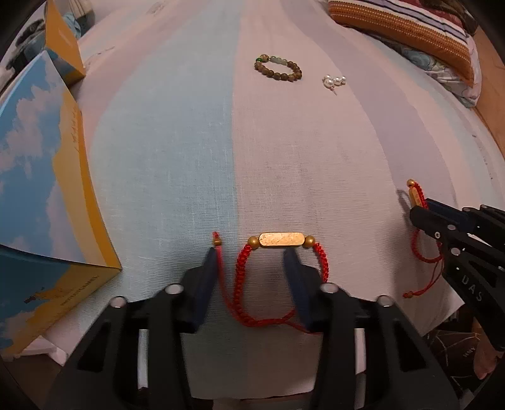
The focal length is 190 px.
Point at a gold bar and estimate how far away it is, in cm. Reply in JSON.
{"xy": [269, 238], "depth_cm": 11.9}
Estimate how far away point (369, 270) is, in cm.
11.8
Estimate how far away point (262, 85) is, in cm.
17.4
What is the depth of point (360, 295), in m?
0.11
